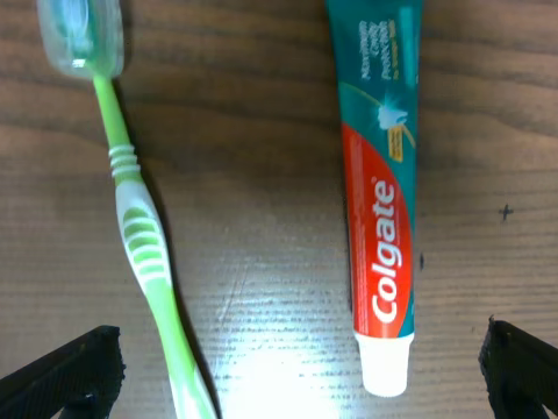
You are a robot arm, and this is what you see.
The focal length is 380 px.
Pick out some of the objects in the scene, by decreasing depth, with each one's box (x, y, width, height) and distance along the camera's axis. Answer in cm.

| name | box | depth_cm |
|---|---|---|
| red toothpaste tube | [328, 0, 94, 397] | 12.2 |
| green and white toothbrush | [38, 0, 178, 419] | 10.8 |

